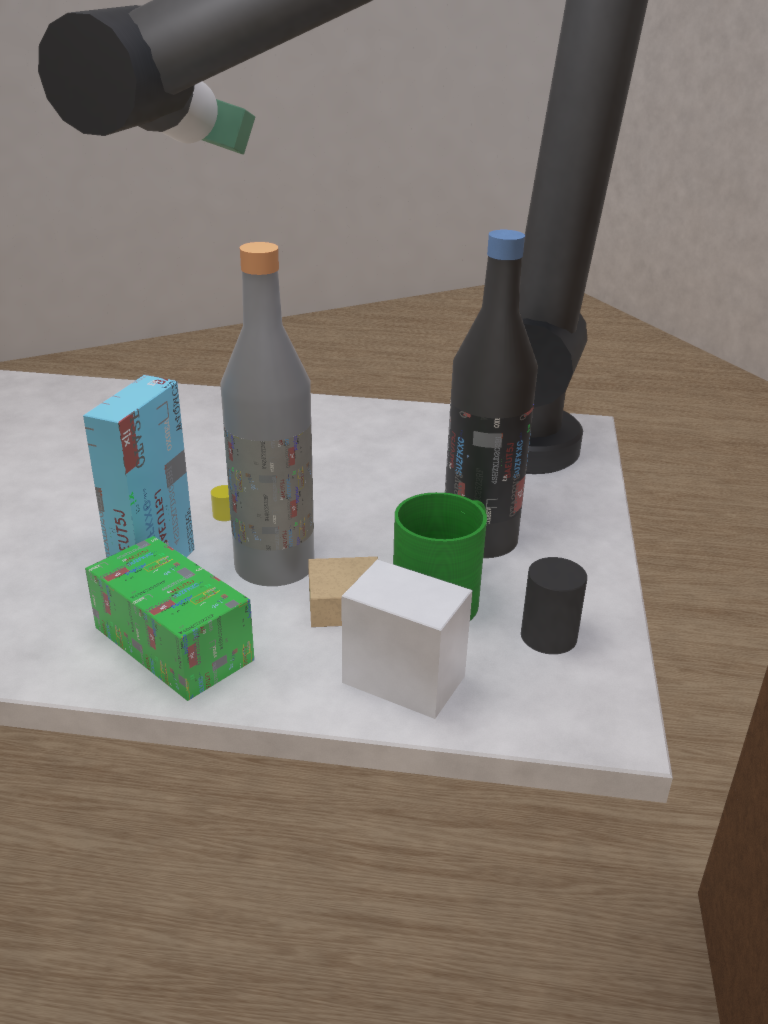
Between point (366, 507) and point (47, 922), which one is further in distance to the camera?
point (47, 922)

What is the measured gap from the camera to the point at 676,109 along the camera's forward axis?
3.61 metres

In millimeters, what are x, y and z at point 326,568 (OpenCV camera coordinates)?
(-51, 50, 838)

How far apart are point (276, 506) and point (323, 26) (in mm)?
3236

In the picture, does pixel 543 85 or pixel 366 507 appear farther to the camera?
pixel 543 85

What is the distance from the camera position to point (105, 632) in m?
0.80

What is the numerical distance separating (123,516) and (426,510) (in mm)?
262

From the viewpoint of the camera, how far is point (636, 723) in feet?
2.38

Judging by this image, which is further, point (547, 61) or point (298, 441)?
point (547, 61)

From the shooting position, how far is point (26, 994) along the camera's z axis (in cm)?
146.1

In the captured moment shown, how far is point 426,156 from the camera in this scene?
3960mm

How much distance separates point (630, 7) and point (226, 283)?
123.69 inches

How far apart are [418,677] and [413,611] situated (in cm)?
5.4

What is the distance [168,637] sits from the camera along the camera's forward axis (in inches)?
28.17

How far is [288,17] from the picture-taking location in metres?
0.79

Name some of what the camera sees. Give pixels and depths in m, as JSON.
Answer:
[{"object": "box", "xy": [141, 466], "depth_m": 0.795}]

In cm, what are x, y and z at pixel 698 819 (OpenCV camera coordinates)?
(59.2, 57.9, 177.6)

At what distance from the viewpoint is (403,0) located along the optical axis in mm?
3602
